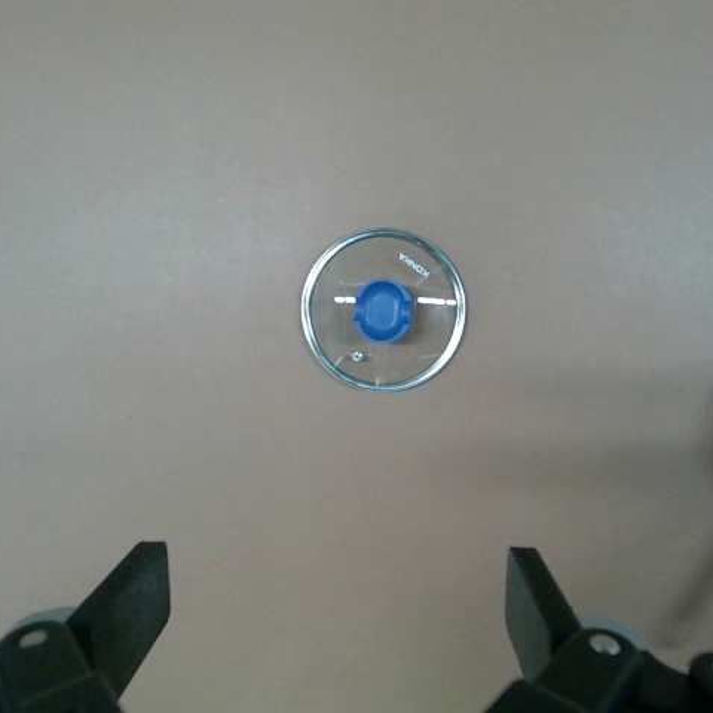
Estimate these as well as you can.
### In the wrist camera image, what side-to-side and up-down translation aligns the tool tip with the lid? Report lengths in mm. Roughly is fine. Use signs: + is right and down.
[+20, -90]

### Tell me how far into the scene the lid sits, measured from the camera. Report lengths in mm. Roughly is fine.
557

